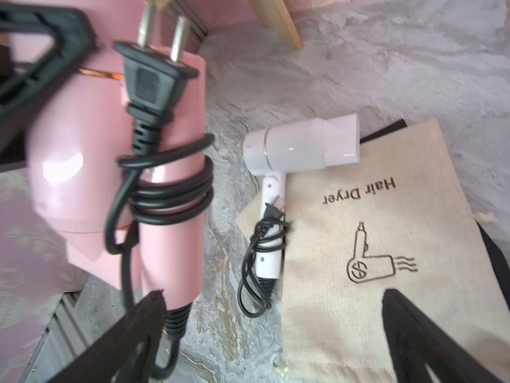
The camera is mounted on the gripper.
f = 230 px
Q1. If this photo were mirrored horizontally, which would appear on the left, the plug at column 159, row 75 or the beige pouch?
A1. the beige pouch

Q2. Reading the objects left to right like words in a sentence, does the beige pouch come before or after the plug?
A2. after

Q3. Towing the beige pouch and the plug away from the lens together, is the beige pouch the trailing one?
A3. no

